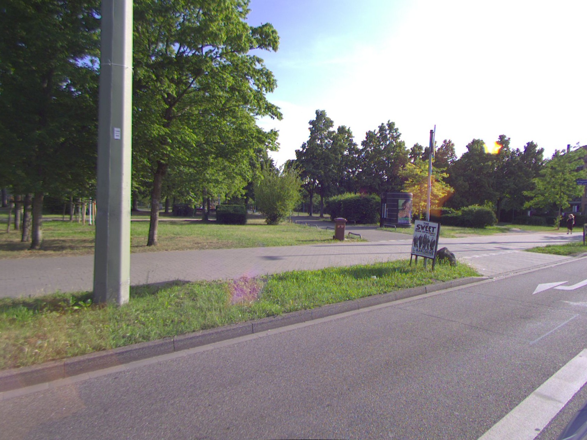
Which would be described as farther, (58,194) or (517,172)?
(517,172)

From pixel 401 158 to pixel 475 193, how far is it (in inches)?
584

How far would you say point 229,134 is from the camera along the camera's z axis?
12989 mm

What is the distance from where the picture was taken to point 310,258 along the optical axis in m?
9.72

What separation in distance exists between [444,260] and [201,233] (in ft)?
36.7

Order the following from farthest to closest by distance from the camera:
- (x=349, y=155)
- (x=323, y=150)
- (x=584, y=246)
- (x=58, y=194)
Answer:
(x=349, y=155) > (x=323, y=150) > (x=584, y=246) > (x=58, y=194)

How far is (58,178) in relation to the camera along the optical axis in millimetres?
9368

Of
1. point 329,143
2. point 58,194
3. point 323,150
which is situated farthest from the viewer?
point 329,143

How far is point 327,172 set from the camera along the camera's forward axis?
149 ft

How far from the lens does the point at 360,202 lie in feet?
104

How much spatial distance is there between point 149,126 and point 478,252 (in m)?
11.3

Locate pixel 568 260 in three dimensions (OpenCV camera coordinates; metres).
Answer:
(9.62, 1.36, 12.33)

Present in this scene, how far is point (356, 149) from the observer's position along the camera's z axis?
53711mm

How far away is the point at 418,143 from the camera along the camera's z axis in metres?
51.7

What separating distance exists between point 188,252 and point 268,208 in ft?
65.8

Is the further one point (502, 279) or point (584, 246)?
point (584, 246)

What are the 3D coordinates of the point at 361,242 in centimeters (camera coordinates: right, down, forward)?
(266, 86, 1406)

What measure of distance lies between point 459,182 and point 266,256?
154 feet

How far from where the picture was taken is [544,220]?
49449mm

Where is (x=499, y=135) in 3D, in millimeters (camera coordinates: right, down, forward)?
(31893, -12550, 54944)

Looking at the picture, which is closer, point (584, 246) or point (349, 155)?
point (584, 246)

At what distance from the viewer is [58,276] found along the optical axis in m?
6.62

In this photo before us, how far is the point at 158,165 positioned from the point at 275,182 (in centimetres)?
1735
